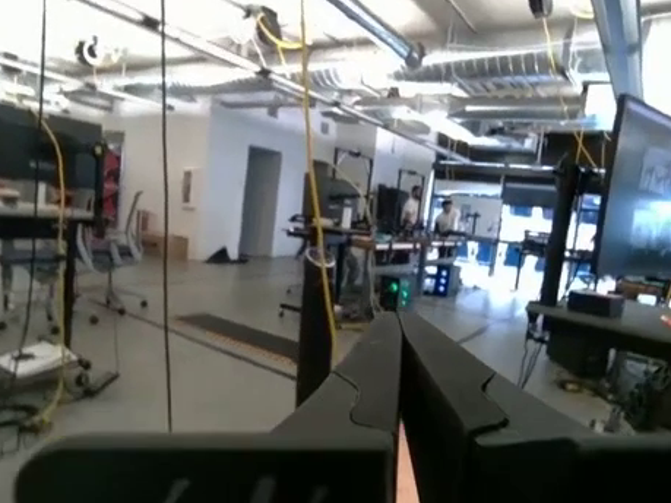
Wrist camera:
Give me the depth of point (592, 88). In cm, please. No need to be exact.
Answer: 448 cm
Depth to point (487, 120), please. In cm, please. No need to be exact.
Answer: 556 cm
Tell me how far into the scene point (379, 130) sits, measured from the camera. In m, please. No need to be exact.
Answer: 5.89 m
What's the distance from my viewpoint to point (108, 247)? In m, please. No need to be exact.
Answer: 4.35 m
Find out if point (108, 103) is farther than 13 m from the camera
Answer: Nope
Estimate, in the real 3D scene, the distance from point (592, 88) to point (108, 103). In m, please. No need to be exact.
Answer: 5.28 m
